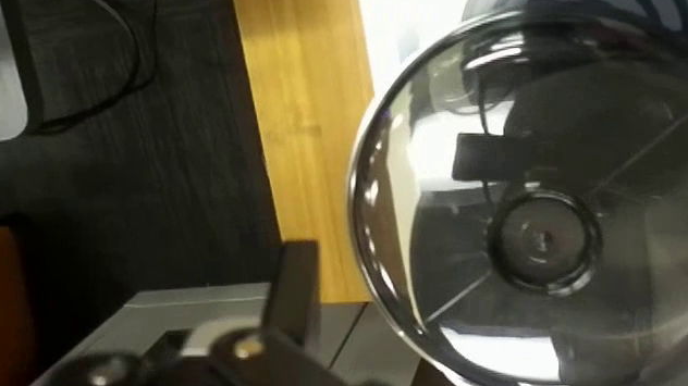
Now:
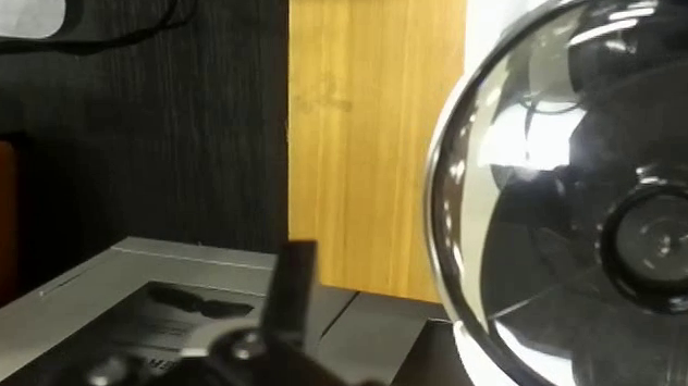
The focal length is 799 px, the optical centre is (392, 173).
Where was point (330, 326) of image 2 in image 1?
[343, 344]
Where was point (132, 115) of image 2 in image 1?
[118, 176]
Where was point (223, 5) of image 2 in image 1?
[184, 55]
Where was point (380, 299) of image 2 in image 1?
hidden
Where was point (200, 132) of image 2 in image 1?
[187, 179]
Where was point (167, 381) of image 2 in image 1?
on the gripper
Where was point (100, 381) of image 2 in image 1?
on the gripper
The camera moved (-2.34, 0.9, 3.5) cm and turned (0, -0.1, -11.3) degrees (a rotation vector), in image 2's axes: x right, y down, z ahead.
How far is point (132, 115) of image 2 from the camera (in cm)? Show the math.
Same point in image 1: (118, 176)
Lens distortion: small
With the camera's turn undone = (118, 176) rotated by (0, 0.1, 11.3) degrees = (124, 122)
Disparity in x = 124 - 132 = -8 px, too small to triangulate
Depth ~ 129.1 cm
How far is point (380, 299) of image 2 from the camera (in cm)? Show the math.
Same point in image 1: hidden, so can't triangulate
Depth ~ 110.6 cm
